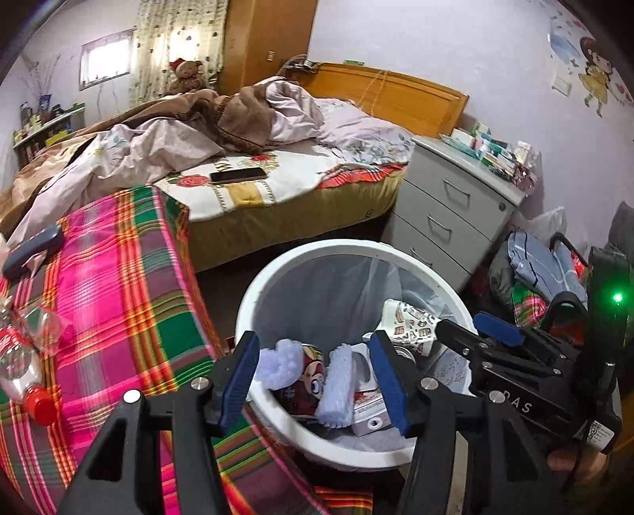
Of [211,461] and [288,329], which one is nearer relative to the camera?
[211,461]

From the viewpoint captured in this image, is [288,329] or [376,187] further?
[376,187]

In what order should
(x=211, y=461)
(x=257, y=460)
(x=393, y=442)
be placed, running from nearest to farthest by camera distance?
(x=211, y=461) → (x=257, y=460) → (x=393, y=442)

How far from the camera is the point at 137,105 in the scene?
4.649ft

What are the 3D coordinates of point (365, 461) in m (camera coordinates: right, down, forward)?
(0.036, 0.127, 0.125)

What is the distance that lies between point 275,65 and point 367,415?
2151 millimetres

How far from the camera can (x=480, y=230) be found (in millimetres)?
599

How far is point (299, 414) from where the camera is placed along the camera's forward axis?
0.722 feet

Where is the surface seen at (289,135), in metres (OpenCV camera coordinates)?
(-0.084, -0.502, 0.786)

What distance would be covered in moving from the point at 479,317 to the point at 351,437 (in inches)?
6.87

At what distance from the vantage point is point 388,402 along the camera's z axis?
8.0 centimetres

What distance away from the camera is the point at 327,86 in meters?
1.283

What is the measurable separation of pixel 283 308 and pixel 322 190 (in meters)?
0.486

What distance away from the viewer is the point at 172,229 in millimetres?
311

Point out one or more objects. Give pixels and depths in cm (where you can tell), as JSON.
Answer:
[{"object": "plaid cloth", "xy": [118, 297], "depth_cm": 18.6}, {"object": "white trash bin", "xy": [277, 277], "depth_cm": 23.9}, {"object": "dark case", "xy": [31, 249]}, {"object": "red cap", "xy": [41, 406]}, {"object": "phone", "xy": [237, 175], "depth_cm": 62.6}, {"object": "patterned paper cup", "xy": [412, 324], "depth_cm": 27.0}]

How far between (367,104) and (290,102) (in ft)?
1.905

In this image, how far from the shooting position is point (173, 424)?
0.052 metres

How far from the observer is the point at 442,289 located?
257 millimetres
